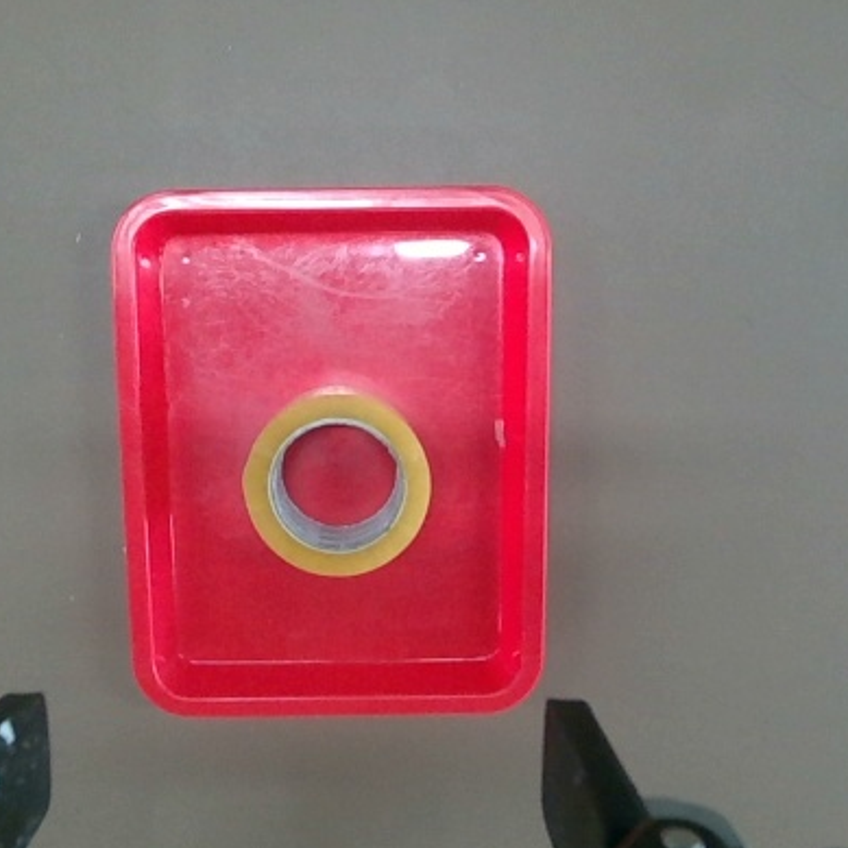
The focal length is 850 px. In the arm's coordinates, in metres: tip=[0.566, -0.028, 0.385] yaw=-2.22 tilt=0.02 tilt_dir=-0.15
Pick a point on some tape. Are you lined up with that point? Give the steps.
Tape: pixel (336, 485)
Going straight down, the gripper lands at: (343, 443)
Gap right in the image ≈ -0.005 m
Gap up in the image ≈ -0.028 m
Image right, in the arm's axes = (cos(yaw), sin(yaw)) = (cos(-2.22), sin(-2.22)) = (-0.605, -0.797)
Image up, in the arm's axes = (-sin(yaw), cos(yaw)) = (0.797, -0.605)
Move = gap right × image right + gap up × image up = -0.005 × (-0.605, -0.797) + (-0.028) × (0.797, -0.605) = (-0.019, 0.021) m
Target = tip + move = (0.566, -0.028) + (-0.019, 0.021) = (0.547, -0.007) m
Length of the move = √((-0.019)² + 0.021²) = 0.028 m
Lined up (within 0.02 m)? 0.028 ≥ 0.02, so no
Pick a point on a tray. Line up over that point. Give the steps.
Tray: pixel (341, 648)
Going straight down, the gripper lands at: (343, 443)
Gap right in the image ≈ -0.004 m
Gap up in the image ≈ -0.141 m
Image right, in the arm's axes = (cos(yaw), sin(yaw)) = (cos(-2.22), sin(-2.22)) = (-0.605, -0.797)
Image up, in the arm's axes = (-sin(yaw), cos(yaw)) = (0.797, -0.605)
Move = gap right × image right + gap up × image up = -0.004 × (-0.605, -0.797) + (-0.141) × (0.797, -0.605) = (-0.110, 0.088) m
Target = tip + move = (0.566, -0.028) + (-0.110, 0.088) = (0.456, 0.060) m
Length of the move = √((-0.110)² + 0.088²) = 0.141 m
Lined up to begin with (within 0.02 m)? 0.141 ≥ 0.02, so no
